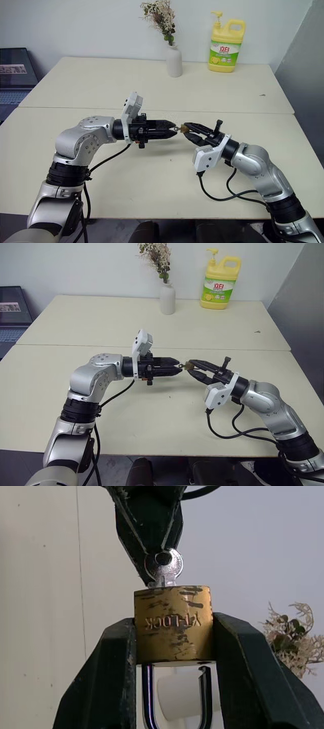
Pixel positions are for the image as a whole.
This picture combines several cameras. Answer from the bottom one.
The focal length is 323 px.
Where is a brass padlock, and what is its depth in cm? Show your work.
Pixel: (173, 622)
Edge pixels: (136, 626), (212, 622)
Apparent size = √((212 − 136)² + (626 − 622)²) = 76 px
True size ≈ 2.3 cm
Distance from the camera = focal length × true size ÷ apparent size = 323 × 2.3 ÷ 76 = 9.8 cm
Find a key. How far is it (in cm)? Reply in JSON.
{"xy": [165, 567], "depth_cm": 10.7}
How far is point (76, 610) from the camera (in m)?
0.326
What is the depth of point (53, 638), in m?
0.274
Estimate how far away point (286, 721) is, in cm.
5.9
